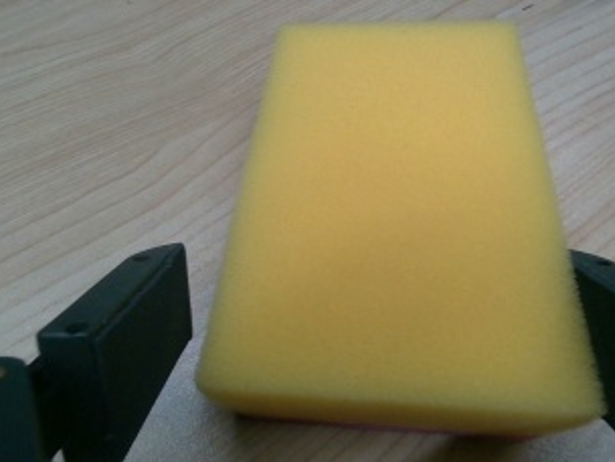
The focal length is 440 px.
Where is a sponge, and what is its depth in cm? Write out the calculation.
Position in the image: (391, 234)
Opposite edges: (231, 228), (561, 228)
Apparent size = 561 - 231 = 330 px
Real size ≈ 6.4 cm
Distance = focal length × real size / apparent size = 440 × 6.4 / 330 = 8.5 cm
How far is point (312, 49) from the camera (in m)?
0.117
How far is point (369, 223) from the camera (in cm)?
8.5
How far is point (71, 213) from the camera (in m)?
0.141
